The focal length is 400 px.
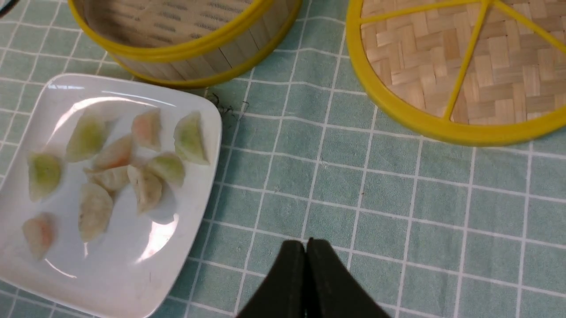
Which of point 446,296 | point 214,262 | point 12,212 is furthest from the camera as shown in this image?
point 12,212

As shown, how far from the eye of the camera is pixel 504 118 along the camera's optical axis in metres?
0.354

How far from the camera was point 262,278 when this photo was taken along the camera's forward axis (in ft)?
1.234

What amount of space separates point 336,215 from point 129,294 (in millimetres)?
216

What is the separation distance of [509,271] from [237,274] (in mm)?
238

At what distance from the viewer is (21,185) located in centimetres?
45.4

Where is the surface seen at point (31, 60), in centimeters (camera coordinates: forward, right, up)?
(51.8, -33.5, 13.7)

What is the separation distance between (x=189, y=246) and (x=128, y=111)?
0.179 meters

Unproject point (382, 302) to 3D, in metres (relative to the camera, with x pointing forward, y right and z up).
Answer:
(0.348, 0.079, -0.118)

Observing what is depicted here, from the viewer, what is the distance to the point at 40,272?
421 millimetres

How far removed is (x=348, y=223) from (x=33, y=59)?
0.454m

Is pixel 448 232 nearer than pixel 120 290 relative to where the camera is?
Yes

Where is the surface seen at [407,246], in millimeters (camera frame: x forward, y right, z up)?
(357, 103, -72)

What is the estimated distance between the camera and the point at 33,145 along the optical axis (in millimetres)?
463

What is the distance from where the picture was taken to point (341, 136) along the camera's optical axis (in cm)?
39.9

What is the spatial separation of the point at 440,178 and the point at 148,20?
0.357m

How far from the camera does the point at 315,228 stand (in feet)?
1.241

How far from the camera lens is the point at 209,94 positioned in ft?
1.458

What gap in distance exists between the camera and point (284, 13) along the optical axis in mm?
420

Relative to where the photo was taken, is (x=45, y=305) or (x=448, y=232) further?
(x=45, y=305)

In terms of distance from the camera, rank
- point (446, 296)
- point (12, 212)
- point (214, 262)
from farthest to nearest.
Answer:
point (12, 212) > point (214, 262) > point (446, 296)

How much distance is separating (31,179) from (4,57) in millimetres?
206
